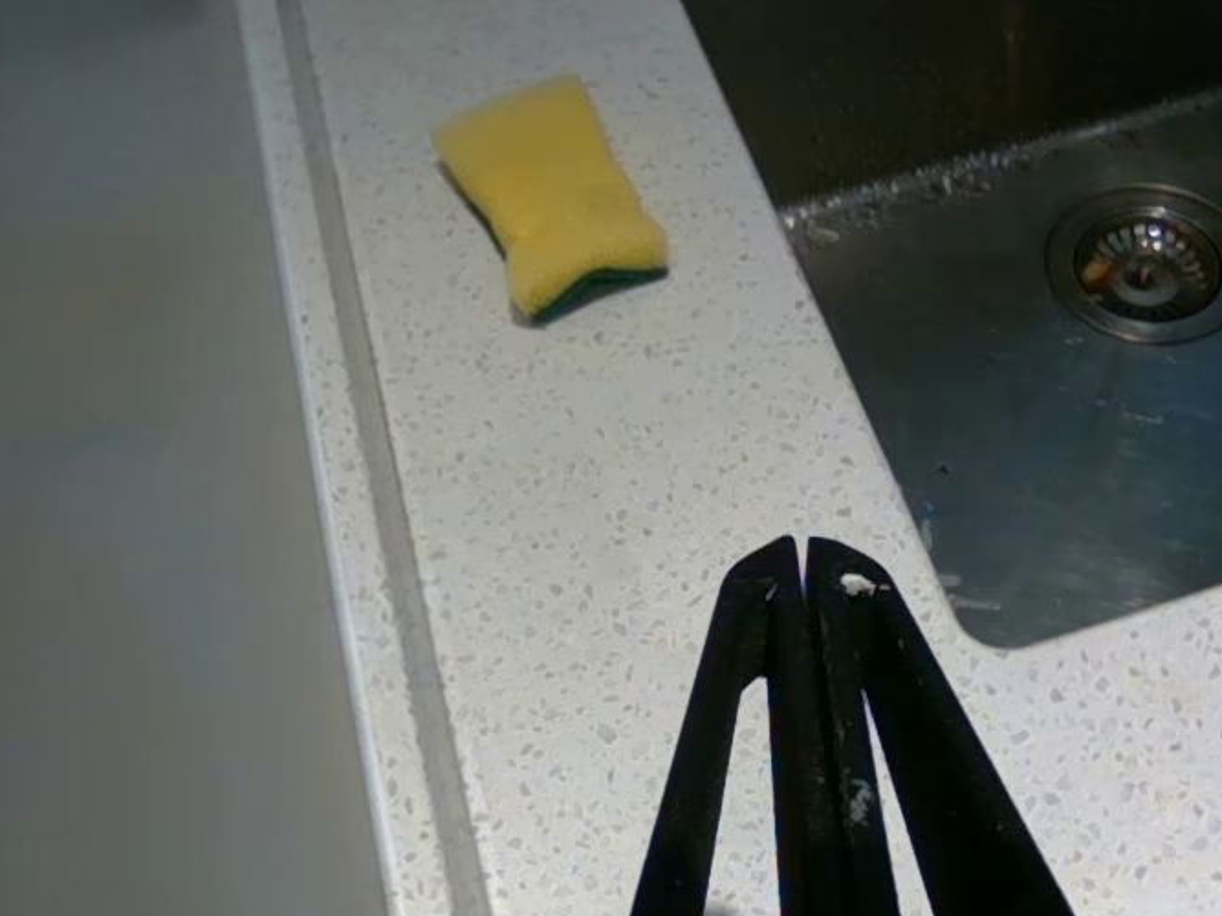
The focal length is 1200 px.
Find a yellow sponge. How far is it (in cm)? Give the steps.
Pixel: (524, 149)
Endpoints: (491, 229), (617, 165)
Span in pixels = √((617 − 491)² + (229 − 165)²) = 141 px
Actual span ≈ 4.8 cm
Distance = focal length × actual span / span in pixels = 1200 × 4.8 / 141 = 40.9 cm
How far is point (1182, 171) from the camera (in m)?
0.707
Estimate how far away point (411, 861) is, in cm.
28.9
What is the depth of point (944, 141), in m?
0.703
